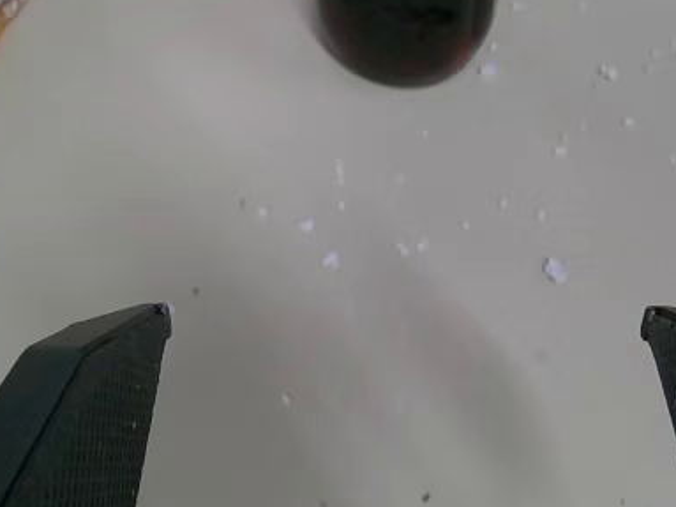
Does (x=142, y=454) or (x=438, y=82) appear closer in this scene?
(x=142, y=454)

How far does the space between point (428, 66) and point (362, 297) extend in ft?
0.27

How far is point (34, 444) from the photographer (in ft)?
0.21

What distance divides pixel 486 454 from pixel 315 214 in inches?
3.10

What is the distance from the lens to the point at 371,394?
0.564 ft

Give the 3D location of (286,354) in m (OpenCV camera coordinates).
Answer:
(-0.013, 0.025, 0.174)

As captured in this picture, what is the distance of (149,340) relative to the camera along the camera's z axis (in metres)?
0.10

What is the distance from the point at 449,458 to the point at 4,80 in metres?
0.17

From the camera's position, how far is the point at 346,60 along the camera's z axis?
0.23 meters

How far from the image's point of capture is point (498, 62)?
0.785ft

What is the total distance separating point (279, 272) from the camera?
185mm

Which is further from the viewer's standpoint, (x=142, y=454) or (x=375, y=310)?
(x=375, y=310)

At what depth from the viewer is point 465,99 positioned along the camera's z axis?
8.99 inches

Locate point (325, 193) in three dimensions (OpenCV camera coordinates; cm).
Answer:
(-0.3, -1.7, 20.1)

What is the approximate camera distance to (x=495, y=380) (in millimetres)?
178

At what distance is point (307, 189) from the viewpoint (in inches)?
7.91

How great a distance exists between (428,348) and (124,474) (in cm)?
10.9

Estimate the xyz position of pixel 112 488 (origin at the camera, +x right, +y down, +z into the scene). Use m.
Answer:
(-0.026, 0.027, 0.079)

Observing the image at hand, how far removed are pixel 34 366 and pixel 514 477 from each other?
12.5 centimetres

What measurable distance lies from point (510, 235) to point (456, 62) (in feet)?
0.20
